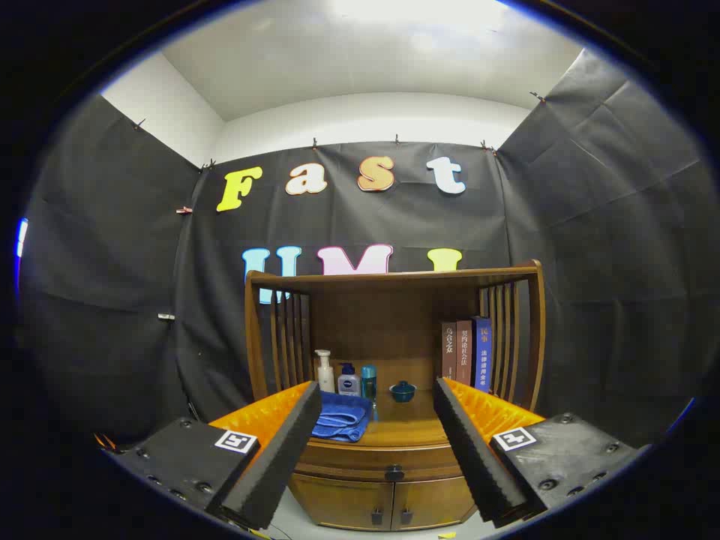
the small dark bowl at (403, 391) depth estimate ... 22.3 inches.
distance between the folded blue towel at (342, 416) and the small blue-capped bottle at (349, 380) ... 7.1 inches.
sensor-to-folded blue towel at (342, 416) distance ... 16.4 inches.
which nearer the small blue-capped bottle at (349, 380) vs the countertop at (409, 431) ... The countertop.
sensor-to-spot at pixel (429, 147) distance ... 53.4 inches.
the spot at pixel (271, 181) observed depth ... 52.7 inches.
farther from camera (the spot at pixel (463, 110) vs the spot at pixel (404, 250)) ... The spot at pixel (463, 110).
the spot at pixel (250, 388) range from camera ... 42.3 inches.
